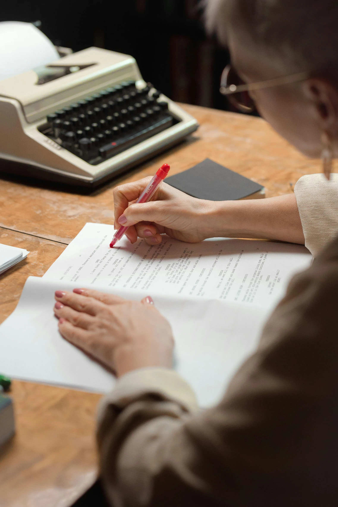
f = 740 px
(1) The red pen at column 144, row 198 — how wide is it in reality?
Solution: 0.4 inches
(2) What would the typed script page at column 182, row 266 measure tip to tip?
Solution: 11.9 inches
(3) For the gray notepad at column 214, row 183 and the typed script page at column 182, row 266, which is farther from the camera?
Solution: the gray notepad
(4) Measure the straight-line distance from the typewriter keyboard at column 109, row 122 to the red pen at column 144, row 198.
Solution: 9.9 inches
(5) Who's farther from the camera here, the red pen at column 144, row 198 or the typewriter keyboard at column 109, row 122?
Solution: the typewriter keyboard
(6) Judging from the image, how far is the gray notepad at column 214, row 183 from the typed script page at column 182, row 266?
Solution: 7.7 inches
